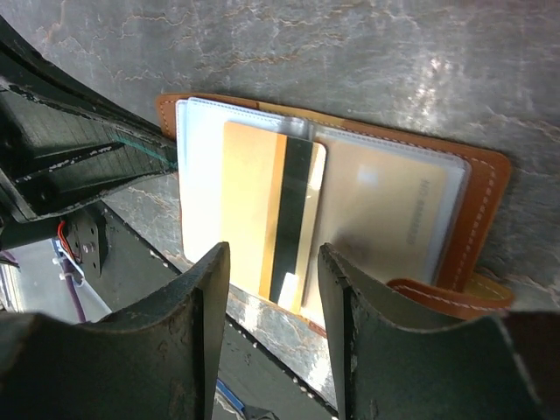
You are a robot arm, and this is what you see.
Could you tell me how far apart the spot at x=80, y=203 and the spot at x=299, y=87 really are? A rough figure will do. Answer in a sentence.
The direct distance between the spot at x=80, y=203 and the spot at x=299, y=87 works out to 5 inches.

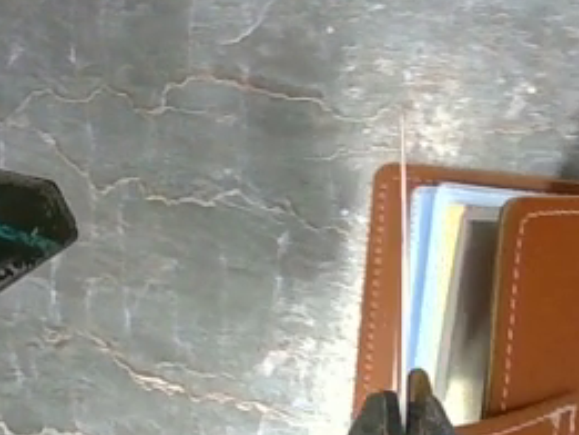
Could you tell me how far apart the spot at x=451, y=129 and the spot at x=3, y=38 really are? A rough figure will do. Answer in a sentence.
The direct distance between the spot at x=451, y=129 and the spot at x=3, y=38 works out to 6 inches.

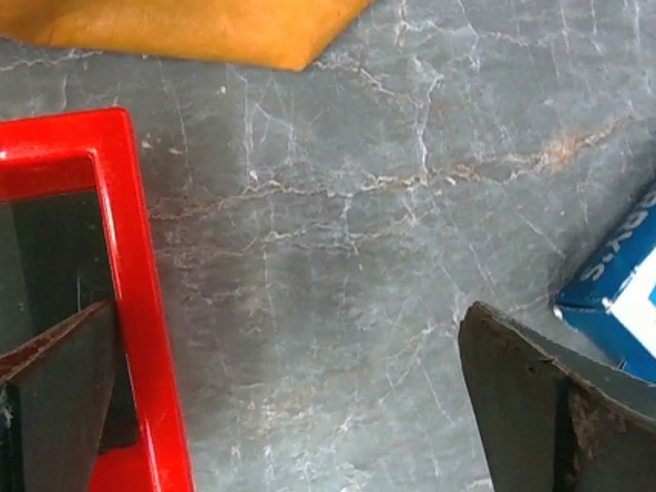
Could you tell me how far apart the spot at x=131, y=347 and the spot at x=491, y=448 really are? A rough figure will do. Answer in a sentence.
The direct distance between the spot at x=131, y=347 and the spot at x=491, y=448 works out to 3 inches.

